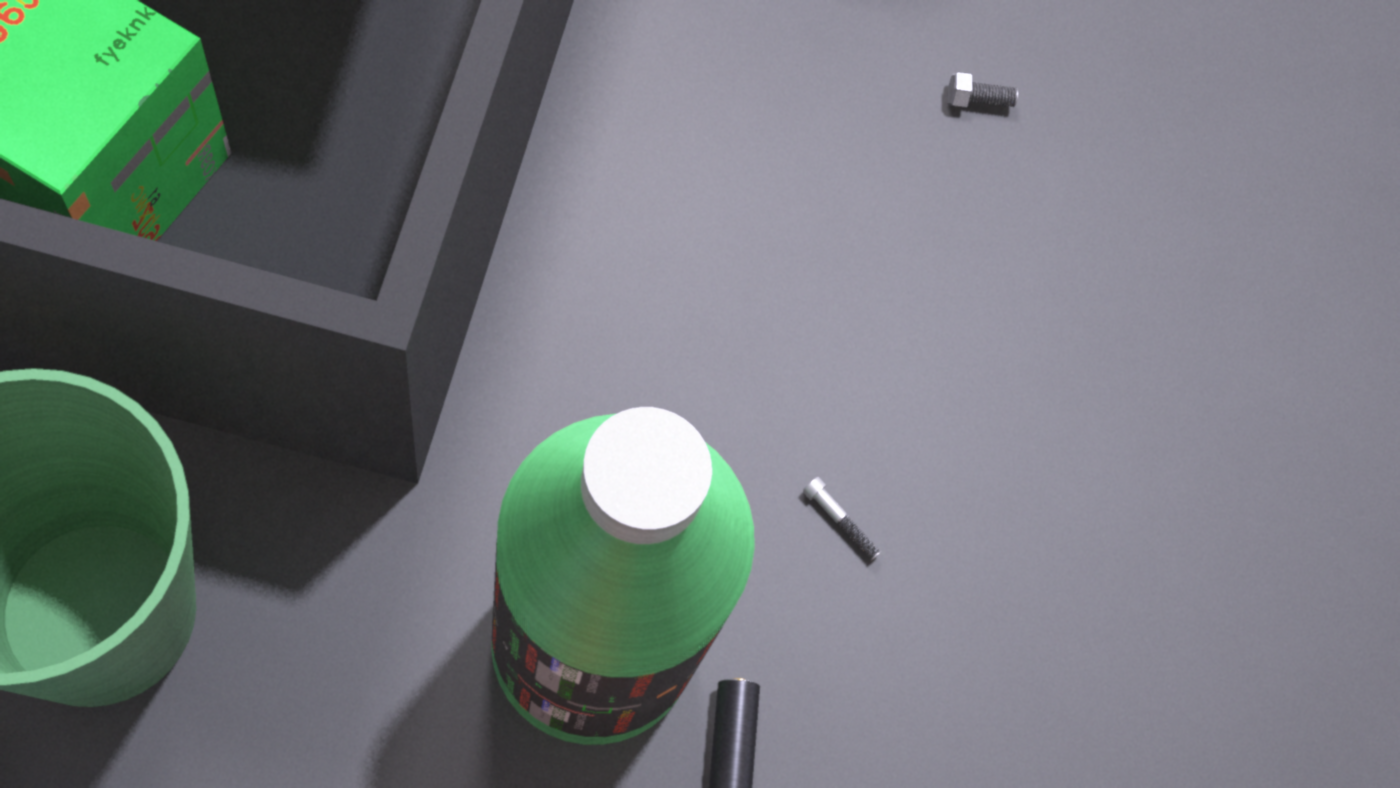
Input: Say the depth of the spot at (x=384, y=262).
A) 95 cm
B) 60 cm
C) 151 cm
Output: B
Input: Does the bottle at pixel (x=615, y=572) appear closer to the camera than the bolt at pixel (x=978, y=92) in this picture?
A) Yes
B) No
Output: A
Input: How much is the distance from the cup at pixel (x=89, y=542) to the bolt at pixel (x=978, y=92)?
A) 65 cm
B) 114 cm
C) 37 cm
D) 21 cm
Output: C
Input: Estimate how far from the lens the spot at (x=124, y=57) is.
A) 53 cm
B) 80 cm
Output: A
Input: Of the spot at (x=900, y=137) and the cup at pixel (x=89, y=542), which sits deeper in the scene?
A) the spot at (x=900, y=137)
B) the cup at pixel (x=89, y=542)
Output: A
